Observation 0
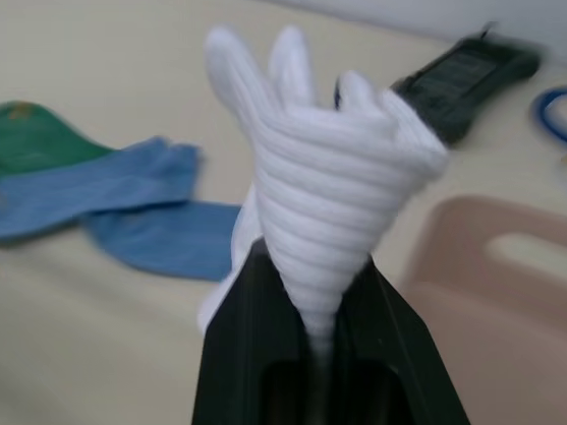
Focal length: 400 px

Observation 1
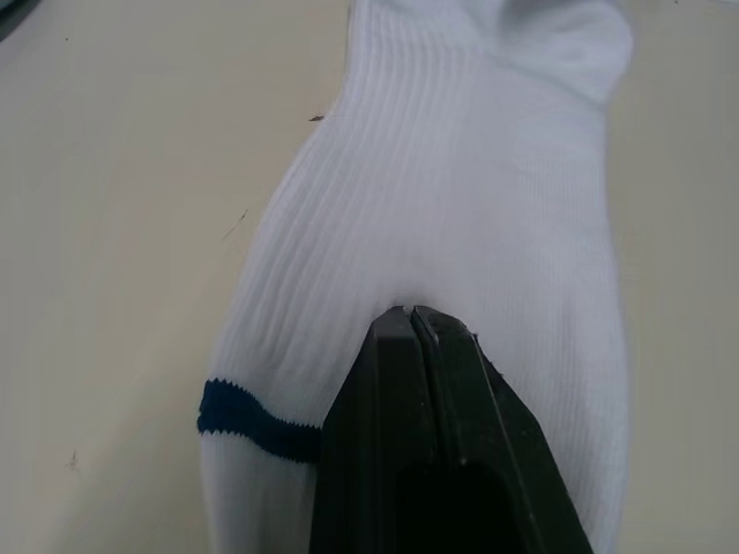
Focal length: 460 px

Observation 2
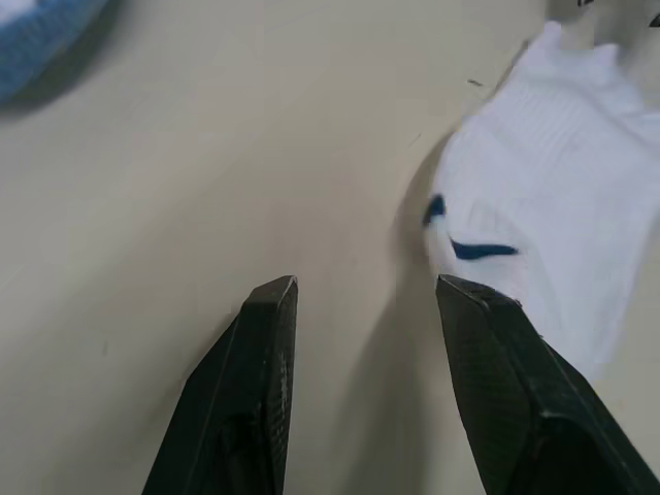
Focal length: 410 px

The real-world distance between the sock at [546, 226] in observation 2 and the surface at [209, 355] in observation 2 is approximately 0.135 meters.
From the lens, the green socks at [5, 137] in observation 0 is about 0.355 meters away.
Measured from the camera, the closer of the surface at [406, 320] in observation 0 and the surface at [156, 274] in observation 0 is the surface at [406, 320] in observation 0.
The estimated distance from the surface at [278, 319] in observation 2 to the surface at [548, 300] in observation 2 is 0.103 meters.
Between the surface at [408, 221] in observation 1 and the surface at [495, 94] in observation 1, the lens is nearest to the surface at [408, 221] in observation 1.
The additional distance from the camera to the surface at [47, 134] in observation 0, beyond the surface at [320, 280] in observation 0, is 0.304 meters.
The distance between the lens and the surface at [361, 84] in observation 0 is 0.075 meters.
